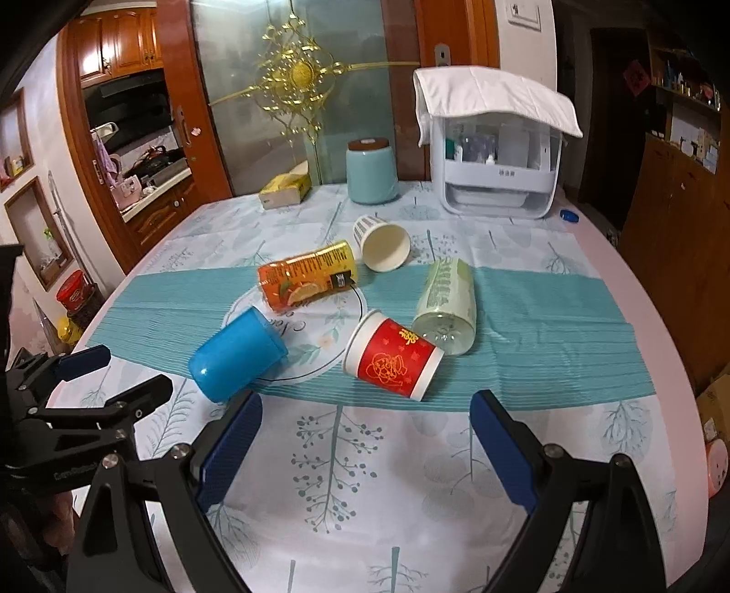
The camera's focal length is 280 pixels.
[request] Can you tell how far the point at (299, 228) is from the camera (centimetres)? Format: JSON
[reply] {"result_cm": 52.4}
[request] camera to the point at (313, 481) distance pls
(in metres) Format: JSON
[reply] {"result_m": 0.209}
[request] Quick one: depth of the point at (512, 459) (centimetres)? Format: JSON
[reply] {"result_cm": 7.3}
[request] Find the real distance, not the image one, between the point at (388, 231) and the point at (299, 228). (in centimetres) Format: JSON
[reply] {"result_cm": 23.3}
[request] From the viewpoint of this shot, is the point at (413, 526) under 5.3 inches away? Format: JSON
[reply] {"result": false}
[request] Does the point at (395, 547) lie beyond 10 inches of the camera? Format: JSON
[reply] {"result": false}
